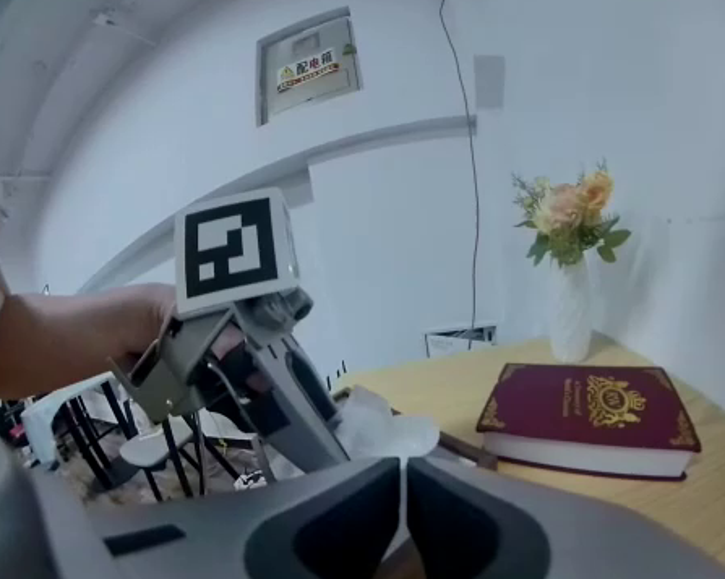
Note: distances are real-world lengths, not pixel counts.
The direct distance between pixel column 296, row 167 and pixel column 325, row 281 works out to 51.2 cm.
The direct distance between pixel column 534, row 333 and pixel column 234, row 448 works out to 179.8 cm.
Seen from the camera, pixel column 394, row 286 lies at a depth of 95.9 cm.
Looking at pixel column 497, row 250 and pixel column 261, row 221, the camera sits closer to pixel column 261, row 221.
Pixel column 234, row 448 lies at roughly 131.3 cm from the camera.
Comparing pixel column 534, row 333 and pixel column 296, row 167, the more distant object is pixel column 296, row 167.
